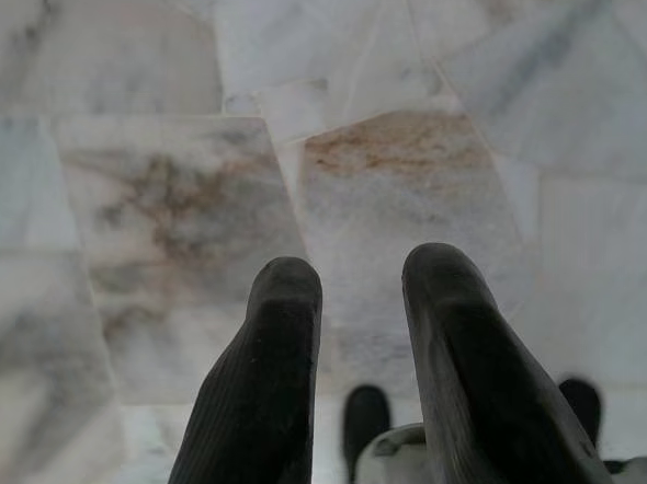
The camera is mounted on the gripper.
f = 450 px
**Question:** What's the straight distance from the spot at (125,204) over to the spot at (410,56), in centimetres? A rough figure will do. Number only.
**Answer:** 49

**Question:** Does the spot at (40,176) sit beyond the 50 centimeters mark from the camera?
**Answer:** yes

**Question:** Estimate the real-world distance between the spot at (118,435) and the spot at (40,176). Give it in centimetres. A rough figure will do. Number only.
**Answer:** 39

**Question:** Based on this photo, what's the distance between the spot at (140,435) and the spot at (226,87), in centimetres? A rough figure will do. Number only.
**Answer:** 51

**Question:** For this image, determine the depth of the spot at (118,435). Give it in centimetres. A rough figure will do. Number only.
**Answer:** 60

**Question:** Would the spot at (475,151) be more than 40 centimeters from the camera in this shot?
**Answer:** yes

